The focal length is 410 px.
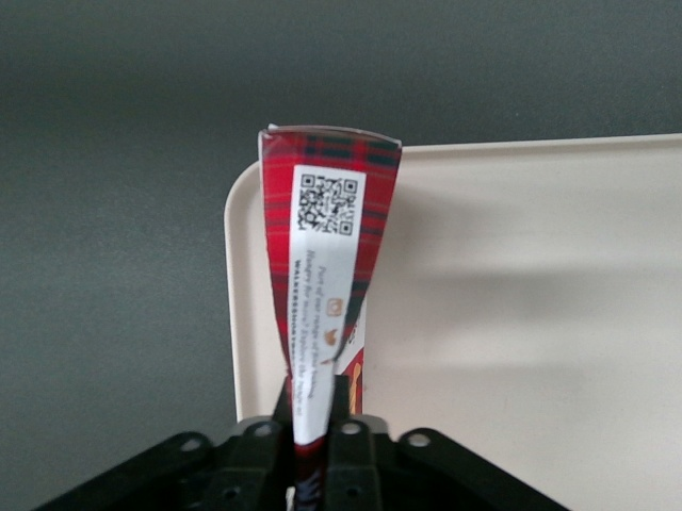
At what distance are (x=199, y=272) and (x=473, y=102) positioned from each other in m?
0.180

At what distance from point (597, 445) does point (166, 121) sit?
304 mm

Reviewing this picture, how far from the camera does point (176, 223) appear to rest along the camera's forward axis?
0.230 meters

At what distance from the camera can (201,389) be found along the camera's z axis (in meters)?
0.232

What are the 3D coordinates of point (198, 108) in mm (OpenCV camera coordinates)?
(-81, -85, 229)

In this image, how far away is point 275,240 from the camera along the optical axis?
0.415 feet

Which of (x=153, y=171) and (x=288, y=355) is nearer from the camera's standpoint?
(x=288, y=355)

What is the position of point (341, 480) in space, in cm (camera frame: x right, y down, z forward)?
(-0.1, 4.7, 8.8)

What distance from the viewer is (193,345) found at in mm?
232

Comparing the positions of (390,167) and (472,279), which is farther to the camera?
(472,279)

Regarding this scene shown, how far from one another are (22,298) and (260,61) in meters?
0.187

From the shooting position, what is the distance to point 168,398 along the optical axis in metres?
0.232

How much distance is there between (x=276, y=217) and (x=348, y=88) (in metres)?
0.134

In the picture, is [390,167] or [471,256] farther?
[471,256]

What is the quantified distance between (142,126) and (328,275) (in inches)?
6.63

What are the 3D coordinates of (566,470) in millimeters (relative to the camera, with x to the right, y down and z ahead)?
(127, 119, 234)

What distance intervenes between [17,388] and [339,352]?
214mm

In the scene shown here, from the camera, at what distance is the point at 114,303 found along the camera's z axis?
0.756 ft

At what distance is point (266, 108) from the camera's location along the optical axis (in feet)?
0.751

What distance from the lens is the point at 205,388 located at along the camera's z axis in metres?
0.232

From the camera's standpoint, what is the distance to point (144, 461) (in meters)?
0.102
